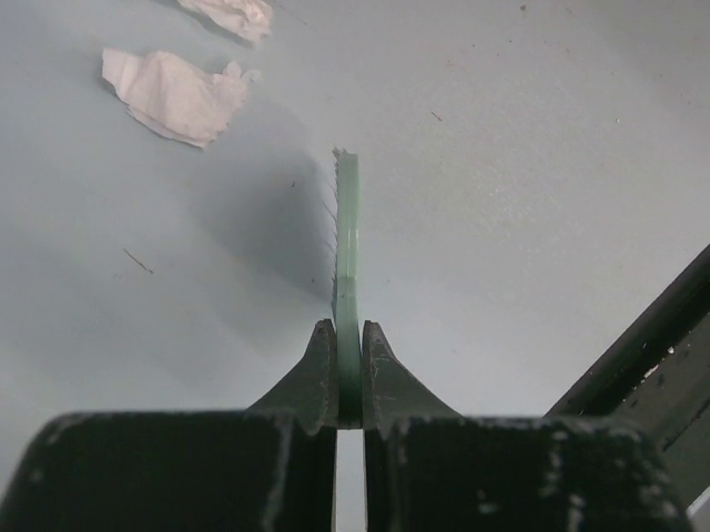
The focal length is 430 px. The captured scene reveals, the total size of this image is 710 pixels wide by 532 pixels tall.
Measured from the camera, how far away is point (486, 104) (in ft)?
1.06

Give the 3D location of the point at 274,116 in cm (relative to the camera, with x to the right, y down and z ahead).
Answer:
(-6.0, -10.8, 30.6)

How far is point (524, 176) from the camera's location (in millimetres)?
333

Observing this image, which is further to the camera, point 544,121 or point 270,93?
point 544,121

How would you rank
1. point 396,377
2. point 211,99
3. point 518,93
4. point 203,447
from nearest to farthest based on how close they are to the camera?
point 203,447
point 396,377
point 211,99
point 518,93

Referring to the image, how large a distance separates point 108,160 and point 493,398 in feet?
1.11

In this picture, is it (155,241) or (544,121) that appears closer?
(155,241)

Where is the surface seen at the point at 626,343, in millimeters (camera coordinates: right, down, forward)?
(230, 63, 369)

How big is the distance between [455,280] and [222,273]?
0.573 ft

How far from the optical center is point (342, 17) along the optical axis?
0.999 feet

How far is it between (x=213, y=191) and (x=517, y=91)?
0.24 metres

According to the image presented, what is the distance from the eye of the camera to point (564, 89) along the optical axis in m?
0.33

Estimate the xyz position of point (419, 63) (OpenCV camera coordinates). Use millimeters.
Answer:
(45, -150, 315)

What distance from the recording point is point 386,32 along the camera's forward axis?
0.31 m

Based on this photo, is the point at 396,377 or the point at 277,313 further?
the point at 277,313

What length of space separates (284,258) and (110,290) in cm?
12.4

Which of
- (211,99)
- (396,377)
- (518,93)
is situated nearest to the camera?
(396,377)

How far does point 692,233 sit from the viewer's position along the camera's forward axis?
35.7cm

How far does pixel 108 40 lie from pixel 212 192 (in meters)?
0.12

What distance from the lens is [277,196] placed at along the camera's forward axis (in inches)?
12.29

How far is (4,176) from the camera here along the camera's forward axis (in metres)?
0.29

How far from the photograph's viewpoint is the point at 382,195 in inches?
12.64

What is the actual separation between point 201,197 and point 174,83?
0.258ft
